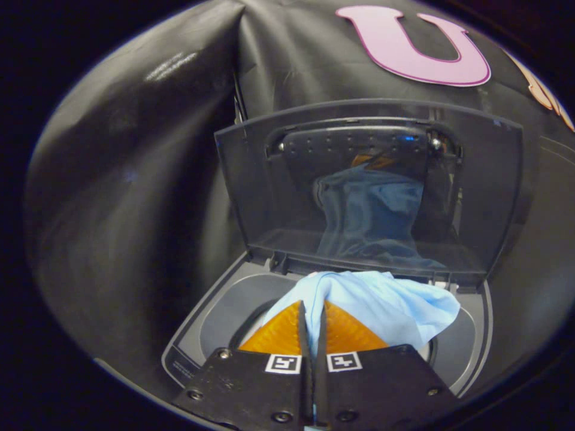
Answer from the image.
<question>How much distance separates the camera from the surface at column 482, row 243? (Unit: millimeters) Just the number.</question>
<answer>125</answer>
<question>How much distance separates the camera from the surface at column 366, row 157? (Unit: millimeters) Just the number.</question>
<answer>153</answer>
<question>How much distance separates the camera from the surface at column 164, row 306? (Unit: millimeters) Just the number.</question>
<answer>263</answer>
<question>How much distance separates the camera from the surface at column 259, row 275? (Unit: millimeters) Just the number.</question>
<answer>232</answer>
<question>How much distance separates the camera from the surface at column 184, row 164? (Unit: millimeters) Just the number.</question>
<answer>294</answer>
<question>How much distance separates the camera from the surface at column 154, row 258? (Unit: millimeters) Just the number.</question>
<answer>259</answer>
